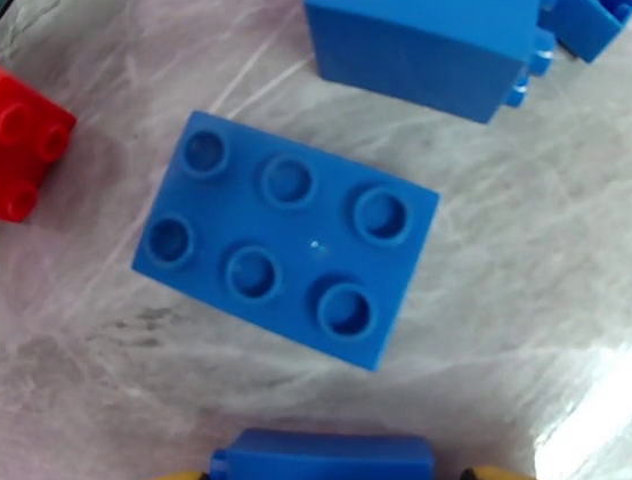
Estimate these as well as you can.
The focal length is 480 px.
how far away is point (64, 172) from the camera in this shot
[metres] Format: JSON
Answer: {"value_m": 0.107}
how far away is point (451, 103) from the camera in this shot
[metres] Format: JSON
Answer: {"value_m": 0.093}
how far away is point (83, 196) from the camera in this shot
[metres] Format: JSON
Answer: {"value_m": 0.106}
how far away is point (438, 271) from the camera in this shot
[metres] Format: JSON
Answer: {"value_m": 0.095}
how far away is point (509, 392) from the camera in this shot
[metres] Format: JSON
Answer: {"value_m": 0.091}
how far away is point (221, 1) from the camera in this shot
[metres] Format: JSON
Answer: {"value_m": 0.107}
